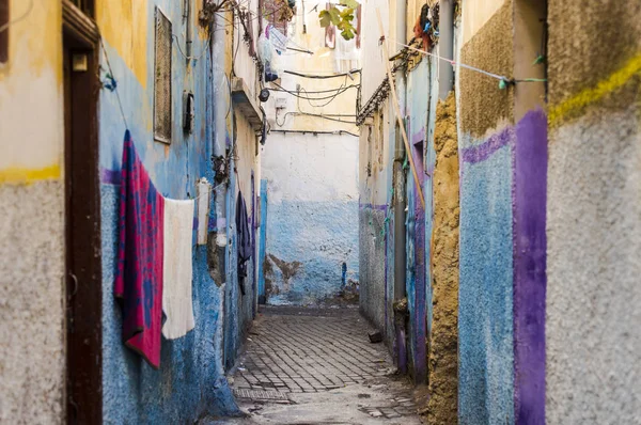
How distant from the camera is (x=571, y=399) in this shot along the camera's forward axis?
3379 mm

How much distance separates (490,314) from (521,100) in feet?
4.77

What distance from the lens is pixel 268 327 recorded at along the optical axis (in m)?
15.3

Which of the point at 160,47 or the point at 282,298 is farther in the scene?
the point at 282,298

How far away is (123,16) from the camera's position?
4809mm

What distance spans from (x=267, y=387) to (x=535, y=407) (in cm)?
567

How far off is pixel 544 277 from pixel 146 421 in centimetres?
291

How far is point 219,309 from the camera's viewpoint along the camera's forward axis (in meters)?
8.28

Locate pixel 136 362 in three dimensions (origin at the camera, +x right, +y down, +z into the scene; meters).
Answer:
(-1.20, 0.98, 5.10)

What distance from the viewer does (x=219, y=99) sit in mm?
8953

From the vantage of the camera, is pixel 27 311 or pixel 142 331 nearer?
pixel 27 311

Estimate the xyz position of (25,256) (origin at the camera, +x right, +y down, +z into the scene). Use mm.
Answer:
(-1130, 170, 2984)

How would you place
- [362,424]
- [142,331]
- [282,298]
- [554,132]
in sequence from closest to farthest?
[554,132] → [142,331] → [362,424] → [282,298]

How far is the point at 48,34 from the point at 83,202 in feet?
3.83

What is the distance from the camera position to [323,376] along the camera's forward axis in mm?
10289

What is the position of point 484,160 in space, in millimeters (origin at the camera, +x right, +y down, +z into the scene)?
(1107, -350, 5270)

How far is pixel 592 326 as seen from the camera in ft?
10.2

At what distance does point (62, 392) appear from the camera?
3.23 m

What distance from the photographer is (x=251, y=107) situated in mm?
11766

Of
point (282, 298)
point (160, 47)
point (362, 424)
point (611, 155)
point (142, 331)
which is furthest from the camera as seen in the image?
point (282, 298)

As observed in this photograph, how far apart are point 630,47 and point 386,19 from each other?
1007 cm

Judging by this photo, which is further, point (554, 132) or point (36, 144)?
point (554, 132)

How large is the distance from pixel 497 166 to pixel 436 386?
2743mm
